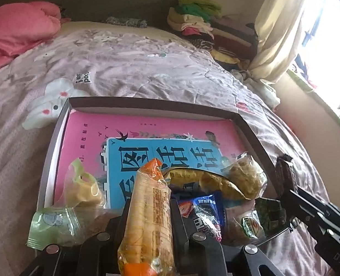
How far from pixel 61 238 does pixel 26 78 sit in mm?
373

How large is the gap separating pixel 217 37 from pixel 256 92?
0.687m

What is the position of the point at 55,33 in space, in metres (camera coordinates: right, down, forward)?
(-0.540, -0.550, 0.582)

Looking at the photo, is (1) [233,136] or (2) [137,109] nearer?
(2) [137,109]

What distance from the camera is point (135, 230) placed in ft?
0.230

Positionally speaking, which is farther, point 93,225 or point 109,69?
point 109,69

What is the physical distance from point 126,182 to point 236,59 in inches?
71.56

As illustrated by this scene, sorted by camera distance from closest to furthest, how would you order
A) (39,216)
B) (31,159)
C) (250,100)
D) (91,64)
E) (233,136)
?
1. (39,216)
2. (31,159)
3. (233,136)
4. (91,64)
5. (250,100)

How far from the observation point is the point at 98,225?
0.104 metres

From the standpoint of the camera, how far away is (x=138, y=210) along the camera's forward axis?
0.276 ft

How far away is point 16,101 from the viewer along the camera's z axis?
8.10 inches

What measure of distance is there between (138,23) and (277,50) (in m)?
1.342

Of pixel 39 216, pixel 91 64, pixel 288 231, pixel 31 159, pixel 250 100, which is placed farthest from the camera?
pixel 250 100

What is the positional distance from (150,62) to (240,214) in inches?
19.38

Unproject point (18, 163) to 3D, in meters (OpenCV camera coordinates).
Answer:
(-0.172, 0.023, 0.136)

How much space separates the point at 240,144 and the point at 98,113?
9.41 inches

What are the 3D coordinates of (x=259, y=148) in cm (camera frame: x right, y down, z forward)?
(15.5, 1.4, 26.5)

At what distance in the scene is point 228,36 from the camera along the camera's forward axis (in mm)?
1465

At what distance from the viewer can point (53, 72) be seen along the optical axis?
0.302m

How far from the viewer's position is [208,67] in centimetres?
72.3

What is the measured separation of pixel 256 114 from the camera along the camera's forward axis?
0.446 m

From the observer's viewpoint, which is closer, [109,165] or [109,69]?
[109,165]

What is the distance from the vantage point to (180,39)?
1.177 metres
